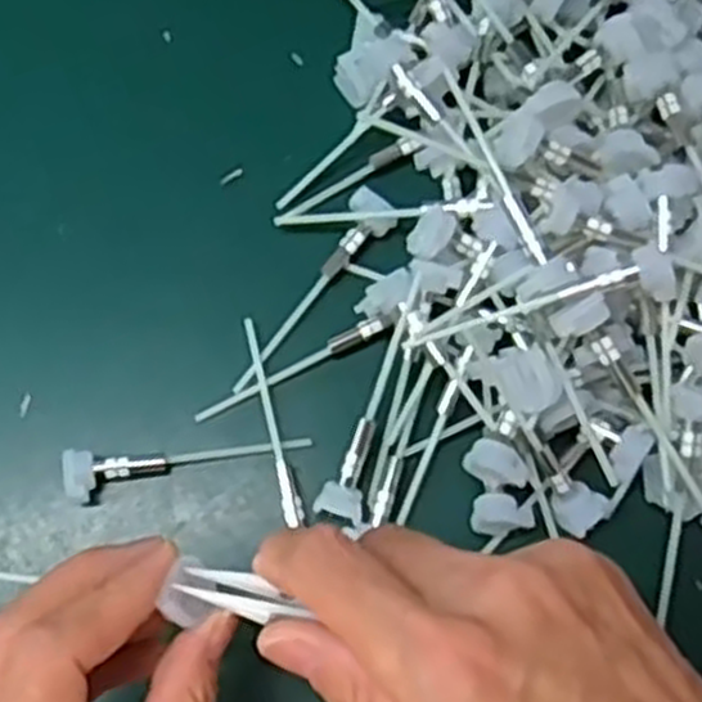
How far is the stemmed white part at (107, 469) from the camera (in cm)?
34.9
